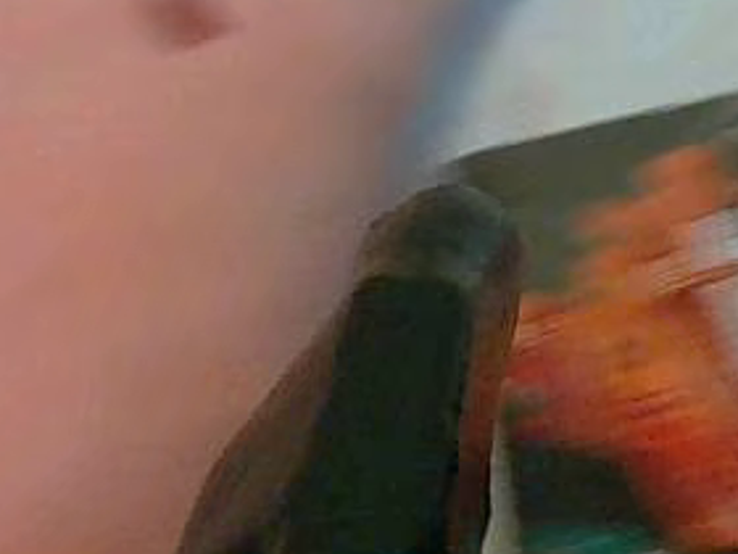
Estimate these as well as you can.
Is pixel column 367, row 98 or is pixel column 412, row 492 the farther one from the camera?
Pixel column 367, row 98
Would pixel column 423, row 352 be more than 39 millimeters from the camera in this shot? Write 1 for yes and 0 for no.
1
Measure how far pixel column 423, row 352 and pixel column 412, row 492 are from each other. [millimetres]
11 millimeters
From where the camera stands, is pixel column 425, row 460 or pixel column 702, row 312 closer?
Pixel column 425, row 460
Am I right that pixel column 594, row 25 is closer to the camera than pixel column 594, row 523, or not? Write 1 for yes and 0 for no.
0
